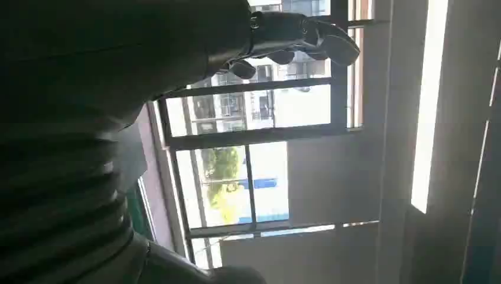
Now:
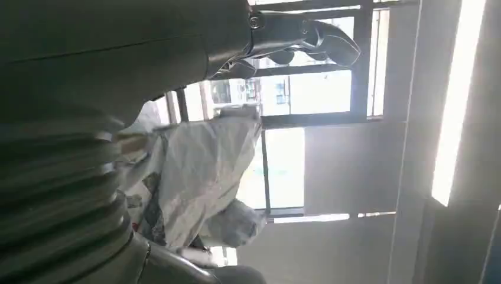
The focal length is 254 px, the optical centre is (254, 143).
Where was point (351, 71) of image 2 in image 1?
[330, 86]
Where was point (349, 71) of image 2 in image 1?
[328, 86]
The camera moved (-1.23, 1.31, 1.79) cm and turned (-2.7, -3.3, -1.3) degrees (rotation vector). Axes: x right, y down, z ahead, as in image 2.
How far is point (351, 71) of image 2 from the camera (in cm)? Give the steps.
Same point in image 1: (330, 86)
Lens distortion: small
Corrected for the turn = (330, 86) rotated by (2.7, 3.3, 1.3) degrees = (349, 74)
Parallax in y = 74 - 71 = 3 px, too small to triangulate
Estimated depth ~ 226.5 cm
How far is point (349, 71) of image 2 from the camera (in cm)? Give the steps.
Same point in image 1: (328, 86)
Lens distortion: small
Corrected for the turn = (328, 86) rotated by (2.7, 3.3, 1.3) degrees = (347, 74)
Parallax in y = 74 - 71 = 3 px, too small to triangulate
Estimated depth ~ 226.6 cm
